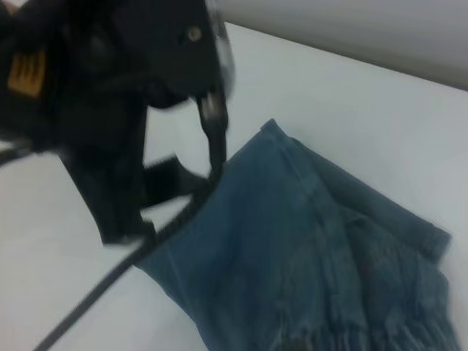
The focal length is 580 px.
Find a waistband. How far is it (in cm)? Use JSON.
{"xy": [387, 212], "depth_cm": 56.1}
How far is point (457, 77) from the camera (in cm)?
66.6
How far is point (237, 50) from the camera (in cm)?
73.8
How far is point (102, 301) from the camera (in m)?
0.65
